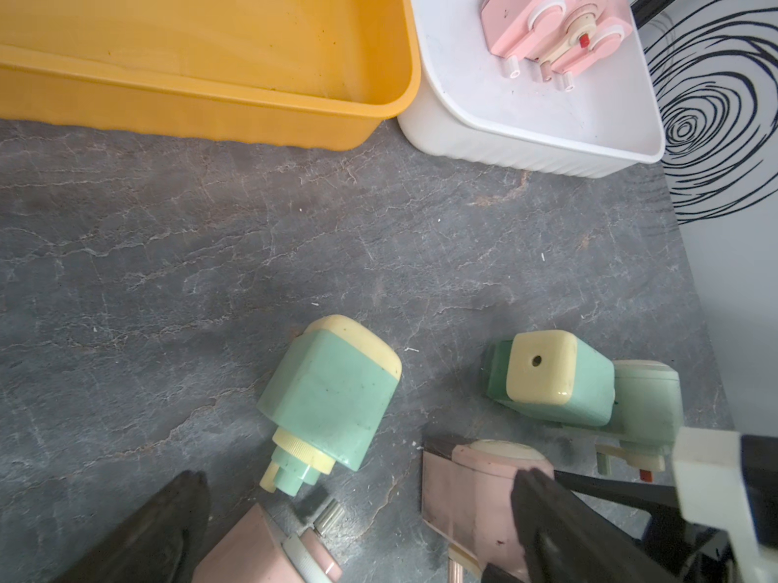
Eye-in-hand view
distance from fingertips to the green sharpener @ (333,393) = 7 centimetres
